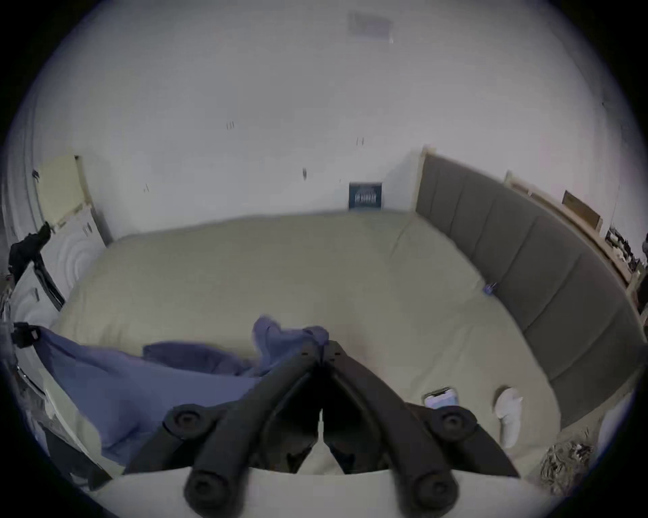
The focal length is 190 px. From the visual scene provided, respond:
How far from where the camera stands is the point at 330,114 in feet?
2.352

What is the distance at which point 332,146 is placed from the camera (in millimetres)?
811

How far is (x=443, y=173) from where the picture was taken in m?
0.649

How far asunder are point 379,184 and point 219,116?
34.67 inches

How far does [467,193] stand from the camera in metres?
0.527

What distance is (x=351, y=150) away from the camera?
82.7 cm

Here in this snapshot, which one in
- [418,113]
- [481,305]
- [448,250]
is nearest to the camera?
[481,305]

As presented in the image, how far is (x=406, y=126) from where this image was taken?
0.757 meters

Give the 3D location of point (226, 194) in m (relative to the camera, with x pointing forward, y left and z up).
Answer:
(0.887, 0.514, 0.342)

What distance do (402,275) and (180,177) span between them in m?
1.147

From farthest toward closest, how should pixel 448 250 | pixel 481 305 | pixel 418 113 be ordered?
1. pixel 418 113
2. pixel 448 250
3. pixel 481 305

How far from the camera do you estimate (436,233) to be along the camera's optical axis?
2.273 feet

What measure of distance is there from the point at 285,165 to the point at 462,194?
2.550 feet

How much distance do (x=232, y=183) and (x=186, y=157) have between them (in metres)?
0.308

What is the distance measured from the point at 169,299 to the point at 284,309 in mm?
392

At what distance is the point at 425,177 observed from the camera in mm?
791

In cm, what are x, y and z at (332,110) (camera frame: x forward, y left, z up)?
(70.6, -4.0, 67.9)

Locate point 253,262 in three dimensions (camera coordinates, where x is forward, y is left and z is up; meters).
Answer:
(0.622, 0.239, -0.011)

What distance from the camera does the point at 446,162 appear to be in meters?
0.632

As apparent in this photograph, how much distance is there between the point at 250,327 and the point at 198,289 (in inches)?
9.61

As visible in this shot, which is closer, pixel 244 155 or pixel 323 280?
pixel 323 280

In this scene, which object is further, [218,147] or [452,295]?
[218,147]
